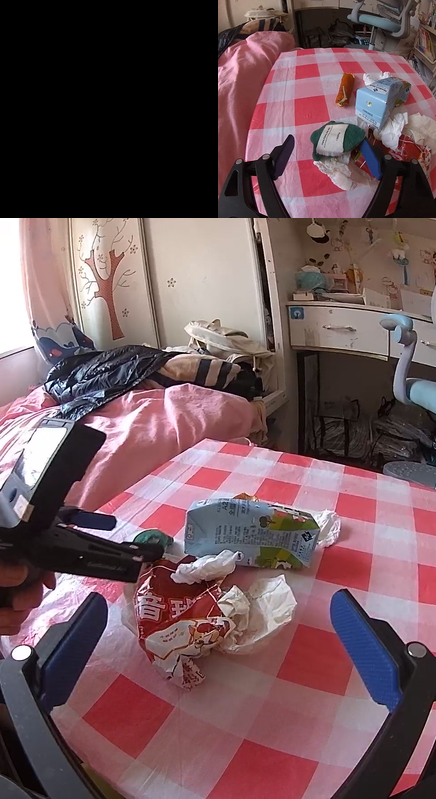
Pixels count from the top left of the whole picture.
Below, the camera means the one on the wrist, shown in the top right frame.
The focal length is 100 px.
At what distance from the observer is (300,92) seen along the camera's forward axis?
0.19 m

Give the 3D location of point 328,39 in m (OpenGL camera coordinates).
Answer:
(0.024, 0.860, -1.072)

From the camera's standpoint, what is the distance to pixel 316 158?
11.4 centimetres

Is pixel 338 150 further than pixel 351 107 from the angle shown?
No

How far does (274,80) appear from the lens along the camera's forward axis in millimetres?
211

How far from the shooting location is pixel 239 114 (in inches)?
5.59

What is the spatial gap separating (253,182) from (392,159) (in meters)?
0.18

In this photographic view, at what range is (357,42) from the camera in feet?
3.72

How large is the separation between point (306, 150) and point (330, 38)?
1.32m

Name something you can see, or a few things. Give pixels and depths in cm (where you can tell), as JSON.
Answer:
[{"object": "pink duvet", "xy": [226, 100]}, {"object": "crumpled tissue", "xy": [338, 171], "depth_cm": 10.9}, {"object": "blue milk carton", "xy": [378, 99], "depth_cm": 10.2}, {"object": "red-and-pink checked table", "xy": [306, 104], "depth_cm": 17.8}, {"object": "red snack wrapper", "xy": [409, 151], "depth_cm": 10.0}, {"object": "orange-brown roll", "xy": [345, 89], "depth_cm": 17.8}]

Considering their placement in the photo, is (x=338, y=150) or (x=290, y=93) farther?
(x=290, y=93)

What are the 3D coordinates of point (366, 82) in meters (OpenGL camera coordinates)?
(0.085, 0.057, -0.207)

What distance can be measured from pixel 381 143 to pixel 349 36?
1.42 metres

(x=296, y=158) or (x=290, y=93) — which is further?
(x=290, y=93)

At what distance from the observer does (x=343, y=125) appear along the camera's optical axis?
117 mm

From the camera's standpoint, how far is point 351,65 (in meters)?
0.25

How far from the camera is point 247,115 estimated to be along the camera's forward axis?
0.16 metres

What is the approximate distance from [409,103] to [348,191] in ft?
0.73
